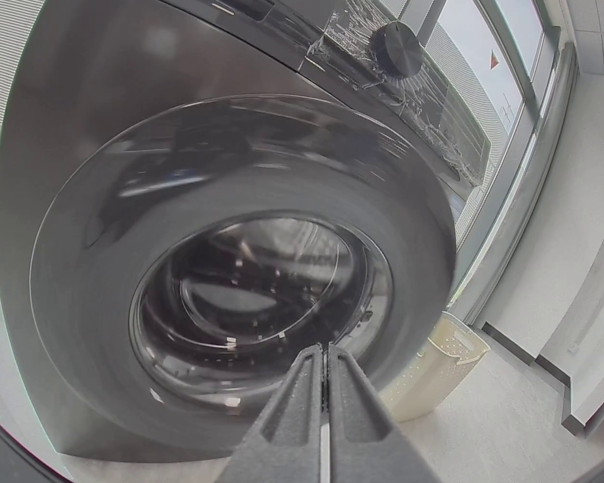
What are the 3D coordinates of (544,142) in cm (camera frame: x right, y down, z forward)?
(203.3, -78.0, 143.1)

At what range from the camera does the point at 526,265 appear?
5.528 feet

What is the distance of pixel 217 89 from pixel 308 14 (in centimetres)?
9.5

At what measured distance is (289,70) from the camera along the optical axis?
17.4 centimetres

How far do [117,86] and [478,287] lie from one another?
236.5 centimetres

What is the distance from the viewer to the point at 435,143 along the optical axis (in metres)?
0.272

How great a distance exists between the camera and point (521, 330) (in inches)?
66.13

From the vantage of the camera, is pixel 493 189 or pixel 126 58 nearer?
pixel 126 58

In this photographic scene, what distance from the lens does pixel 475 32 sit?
929 mm

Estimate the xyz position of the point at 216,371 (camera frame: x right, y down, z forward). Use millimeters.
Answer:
(-128, 195, 347)

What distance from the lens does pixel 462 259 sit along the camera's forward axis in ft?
5.783

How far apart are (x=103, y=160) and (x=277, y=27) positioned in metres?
0.157

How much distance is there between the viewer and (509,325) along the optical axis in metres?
1.771

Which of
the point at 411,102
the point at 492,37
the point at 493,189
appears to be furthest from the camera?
the point at 493,189

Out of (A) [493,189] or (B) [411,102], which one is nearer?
(B) [411,102]

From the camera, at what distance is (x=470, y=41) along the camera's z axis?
943 mm

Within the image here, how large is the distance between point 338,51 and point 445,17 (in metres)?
1.313

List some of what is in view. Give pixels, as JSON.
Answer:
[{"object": "door glass", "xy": [262, 310]}]
